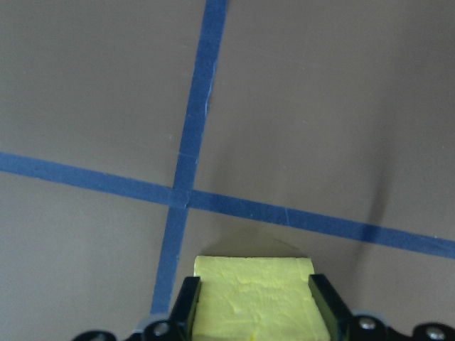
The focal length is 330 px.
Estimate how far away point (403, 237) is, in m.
0.17
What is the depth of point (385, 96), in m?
0.16
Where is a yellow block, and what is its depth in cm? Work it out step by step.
Position in the image: (254, 298)
Endpoints: (200, 298), (312, 298)
Span in pixels = 312 - 200 = 112 px
Physical span ≈ 4.5 cm
Depth = focal length * physical span / span in pixels = 330 * 4.5 / 112 = 13.3 cm
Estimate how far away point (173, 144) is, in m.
0.16
